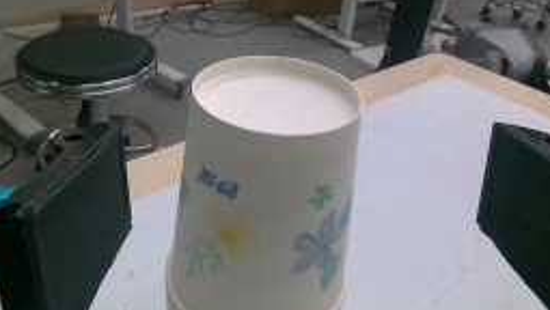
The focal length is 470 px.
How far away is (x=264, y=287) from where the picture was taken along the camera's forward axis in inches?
5.91

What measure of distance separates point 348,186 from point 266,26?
2488 mm

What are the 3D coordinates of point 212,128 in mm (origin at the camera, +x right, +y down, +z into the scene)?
(-18, -8, 130)

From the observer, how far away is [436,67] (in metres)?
0.694

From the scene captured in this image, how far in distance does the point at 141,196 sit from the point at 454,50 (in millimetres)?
1987

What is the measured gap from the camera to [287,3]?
8.489 feet

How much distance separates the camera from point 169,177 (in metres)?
0.399

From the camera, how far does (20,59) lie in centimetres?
101.5

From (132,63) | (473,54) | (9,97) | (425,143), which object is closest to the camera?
(425,143)

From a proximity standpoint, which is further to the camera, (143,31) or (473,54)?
(143,31)

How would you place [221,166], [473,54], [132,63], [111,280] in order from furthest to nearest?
[473,54]
[132,63]
[111,280]
[221,166]

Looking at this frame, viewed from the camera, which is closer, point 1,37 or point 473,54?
point 473,54

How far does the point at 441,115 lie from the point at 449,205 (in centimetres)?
16.3

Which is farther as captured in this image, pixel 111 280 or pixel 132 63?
pixel 132 63

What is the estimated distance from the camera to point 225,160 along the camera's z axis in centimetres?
13.2

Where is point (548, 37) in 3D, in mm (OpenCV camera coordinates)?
(1648, -710, 2828)

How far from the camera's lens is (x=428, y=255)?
35.1 centimetres

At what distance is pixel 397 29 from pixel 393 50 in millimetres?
68

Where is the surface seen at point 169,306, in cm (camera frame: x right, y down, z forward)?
(-4.1, 5.9, 18.2)

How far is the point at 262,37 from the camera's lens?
7.851 ft

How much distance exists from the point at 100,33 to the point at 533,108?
994 mm

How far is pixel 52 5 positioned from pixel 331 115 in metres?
1.809

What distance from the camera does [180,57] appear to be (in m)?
2.111
